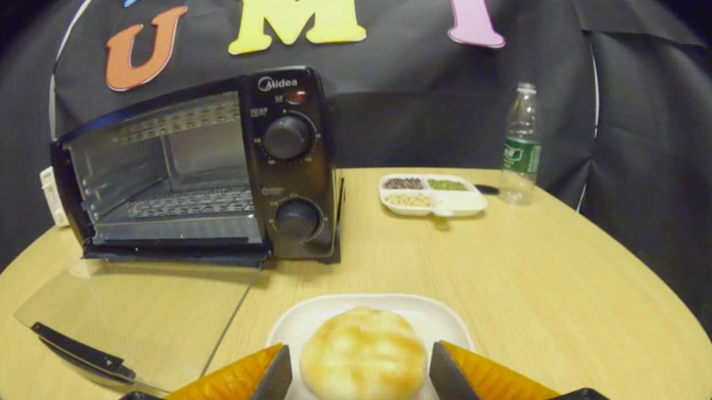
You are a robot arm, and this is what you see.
1. Which of the two, the round golden bun located at column 362, row 361 or the black electric oven located at column 205, row 171, is further from the camera? Format: JSON
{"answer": "black electric oven"}
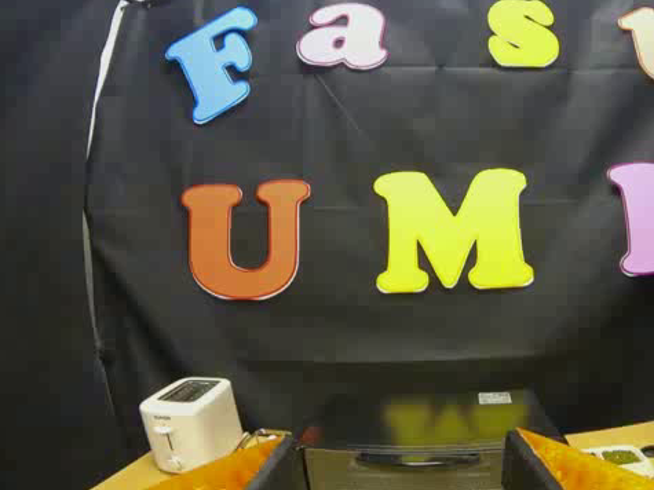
2. Which of the two, the dark electric oven located at column 413, row 487 or the surface at column 91, row 37, is further from the camera? Format: JSON
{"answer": "surface at column 91, row 37"}
